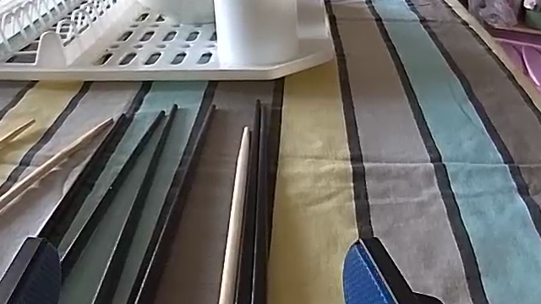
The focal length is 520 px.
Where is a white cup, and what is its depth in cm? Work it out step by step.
Pixel: (257, 16)
Edge pixels: (215, 23), (298, 15)
Size in pixels = √((298 − 215)² + (23 − 15)²) = 83 px
Real size ≈ 6.5 cm
Depth = focal length × real size ÷ size in pixels = 520 × 6.5 ÷ 83 = 40.7 cm
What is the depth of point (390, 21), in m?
0.532
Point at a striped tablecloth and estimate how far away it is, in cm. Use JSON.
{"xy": [456, 140], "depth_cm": 31.5}
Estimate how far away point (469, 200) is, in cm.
26.1
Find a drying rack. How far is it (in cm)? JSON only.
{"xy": [118, 65], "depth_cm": 43.9}
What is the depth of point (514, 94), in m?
0.368
